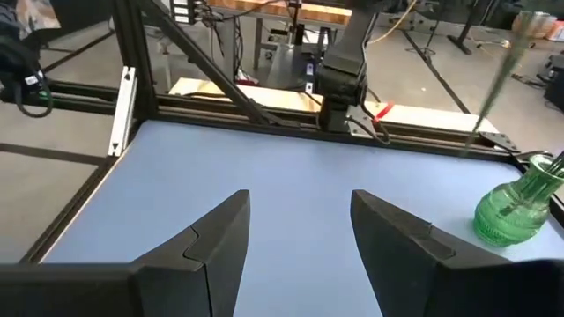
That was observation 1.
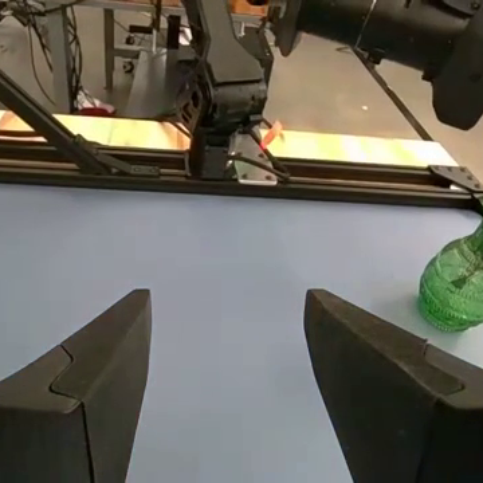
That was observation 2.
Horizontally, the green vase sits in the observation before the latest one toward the right.
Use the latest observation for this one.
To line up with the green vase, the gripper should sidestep right.
